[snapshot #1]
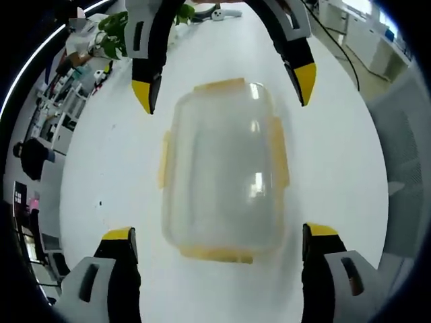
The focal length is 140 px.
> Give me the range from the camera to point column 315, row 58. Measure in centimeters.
21.2
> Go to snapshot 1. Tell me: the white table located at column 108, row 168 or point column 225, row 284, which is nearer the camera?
point column 225, row 284
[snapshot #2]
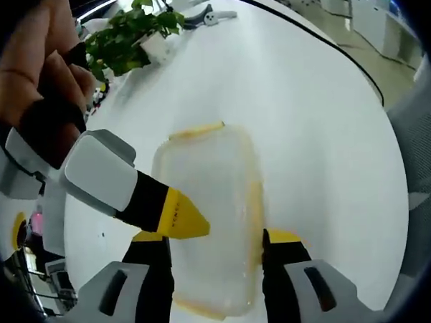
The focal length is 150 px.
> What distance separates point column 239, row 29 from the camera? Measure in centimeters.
32.9
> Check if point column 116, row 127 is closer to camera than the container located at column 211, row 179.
no
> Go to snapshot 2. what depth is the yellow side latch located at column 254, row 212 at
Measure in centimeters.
16.7
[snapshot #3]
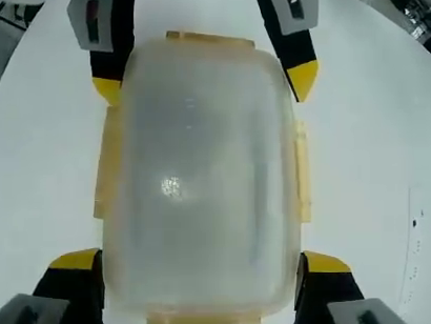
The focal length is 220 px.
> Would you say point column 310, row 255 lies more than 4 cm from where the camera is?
yes
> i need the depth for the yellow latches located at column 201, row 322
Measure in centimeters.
10.7
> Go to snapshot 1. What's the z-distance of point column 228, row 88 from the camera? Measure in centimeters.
23.4
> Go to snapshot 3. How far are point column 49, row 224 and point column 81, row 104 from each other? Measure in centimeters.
12.0
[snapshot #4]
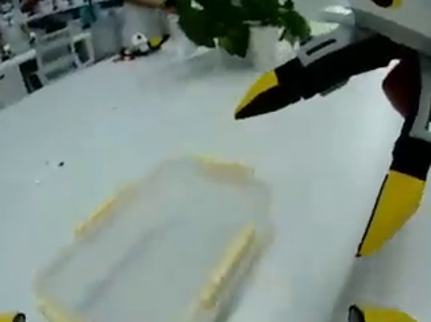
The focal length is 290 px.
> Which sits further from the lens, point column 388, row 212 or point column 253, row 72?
point column 253, row 72
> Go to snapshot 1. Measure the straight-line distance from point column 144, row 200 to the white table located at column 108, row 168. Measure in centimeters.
15.6
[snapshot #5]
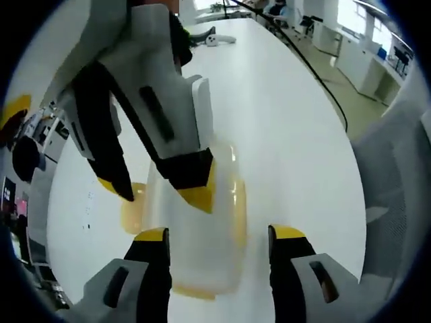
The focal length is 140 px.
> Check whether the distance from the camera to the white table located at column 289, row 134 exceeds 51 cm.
no
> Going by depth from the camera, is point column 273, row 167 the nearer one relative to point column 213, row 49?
yes
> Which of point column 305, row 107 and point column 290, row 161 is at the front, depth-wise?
point column 290, row 161
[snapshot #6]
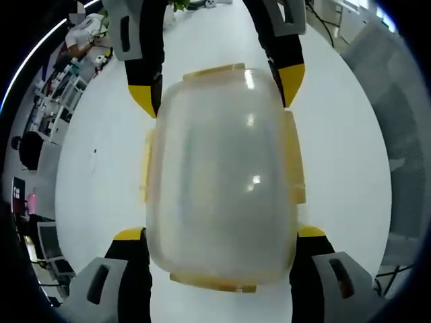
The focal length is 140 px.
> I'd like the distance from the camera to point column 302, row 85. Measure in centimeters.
16.6
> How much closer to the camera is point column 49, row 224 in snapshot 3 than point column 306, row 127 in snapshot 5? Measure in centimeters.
8.0
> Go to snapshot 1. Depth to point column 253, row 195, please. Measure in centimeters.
17.3
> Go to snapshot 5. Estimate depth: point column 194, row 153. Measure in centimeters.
6.4
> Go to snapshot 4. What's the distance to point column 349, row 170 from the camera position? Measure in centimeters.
34.5
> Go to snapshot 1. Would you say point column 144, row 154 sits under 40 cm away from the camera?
yes
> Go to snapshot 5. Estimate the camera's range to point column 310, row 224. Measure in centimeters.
16.3
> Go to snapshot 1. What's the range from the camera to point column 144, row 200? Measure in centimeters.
21.1
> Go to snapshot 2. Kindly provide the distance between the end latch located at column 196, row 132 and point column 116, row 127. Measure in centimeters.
31.9
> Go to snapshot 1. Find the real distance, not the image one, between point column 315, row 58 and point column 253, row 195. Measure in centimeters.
34.6
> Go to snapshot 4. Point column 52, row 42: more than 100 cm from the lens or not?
yes
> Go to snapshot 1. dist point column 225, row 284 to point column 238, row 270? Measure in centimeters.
3.0
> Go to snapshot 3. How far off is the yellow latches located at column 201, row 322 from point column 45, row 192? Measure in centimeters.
16.9
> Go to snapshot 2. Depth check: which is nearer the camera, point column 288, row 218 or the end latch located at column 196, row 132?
point column 288, row 218
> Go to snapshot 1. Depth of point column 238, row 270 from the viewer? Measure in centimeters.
14.5
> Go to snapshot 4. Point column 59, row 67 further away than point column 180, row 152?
yes
